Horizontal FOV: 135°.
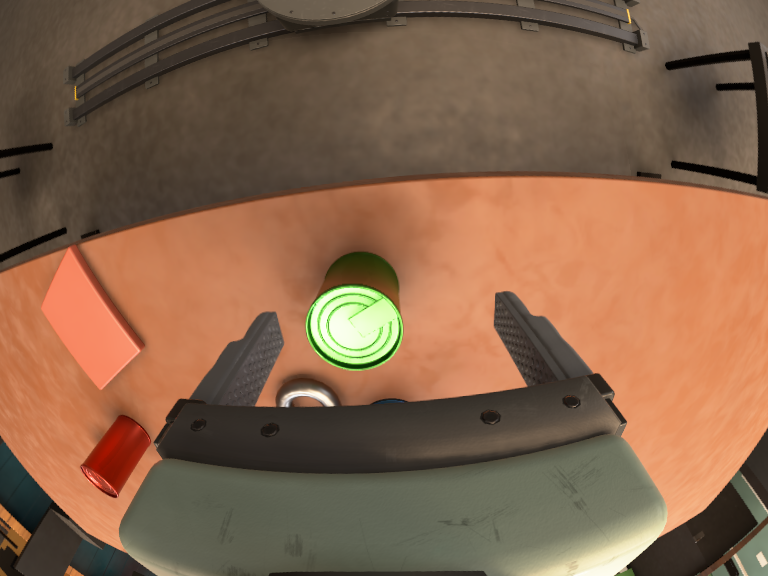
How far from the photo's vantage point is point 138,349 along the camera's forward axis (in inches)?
9.64

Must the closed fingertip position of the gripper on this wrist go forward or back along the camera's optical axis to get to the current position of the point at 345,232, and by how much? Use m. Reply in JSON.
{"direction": "forward", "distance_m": 0.053}

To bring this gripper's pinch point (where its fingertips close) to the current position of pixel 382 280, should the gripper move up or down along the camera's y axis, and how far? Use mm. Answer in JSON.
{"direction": "up", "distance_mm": 20}

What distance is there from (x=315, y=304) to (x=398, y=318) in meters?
0.044

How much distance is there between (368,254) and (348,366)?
0.076 m

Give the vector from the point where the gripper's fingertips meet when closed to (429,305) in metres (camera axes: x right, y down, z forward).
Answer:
(0.032, -0.003, 0.074)

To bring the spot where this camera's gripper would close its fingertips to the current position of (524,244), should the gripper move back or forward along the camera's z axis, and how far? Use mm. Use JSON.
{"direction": "forward", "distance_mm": 55}

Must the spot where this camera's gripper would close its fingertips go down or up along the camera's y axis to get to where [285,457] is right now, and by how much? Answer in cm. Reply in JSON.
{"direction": "down", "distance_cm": 2.0}

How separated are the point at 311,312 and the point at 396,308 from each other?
0.046m

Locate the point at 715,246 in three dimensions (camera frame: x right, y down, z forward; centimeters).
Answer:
(34.5, -4.3, 21.2)

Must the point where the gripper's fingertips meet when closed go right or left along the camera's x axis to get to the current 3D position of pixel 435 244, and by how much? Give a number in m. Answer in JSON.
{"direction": "right", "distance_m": 0.034}

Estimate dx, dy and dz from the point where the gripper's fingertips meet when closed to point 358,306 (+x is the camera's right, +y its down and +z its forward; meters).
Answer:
(-0.015, -0.006, 0.010)

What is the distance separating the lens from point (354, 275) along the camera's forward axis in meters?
0.179

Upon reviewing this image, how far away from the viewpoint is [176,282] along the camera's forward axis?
0.231m

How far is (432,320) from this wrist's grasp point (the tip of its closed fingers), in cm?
8.6

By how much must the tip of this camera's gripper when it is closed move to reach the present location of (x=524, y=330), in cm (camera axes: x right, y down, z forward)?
(5.5, 0.1, -4.2)

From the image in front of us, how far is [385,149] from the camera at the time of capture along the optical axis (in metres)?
0.888

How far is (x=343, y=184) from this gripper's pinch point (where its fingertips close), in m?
0.114

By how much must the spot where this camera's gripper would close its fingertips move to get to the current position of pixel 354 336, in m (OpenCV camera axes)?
(-0.017, 0.011, 0.017)

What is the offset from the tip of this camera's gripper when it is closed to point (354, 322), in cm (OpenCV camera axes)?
(-1.7, 0.3, 1.1)
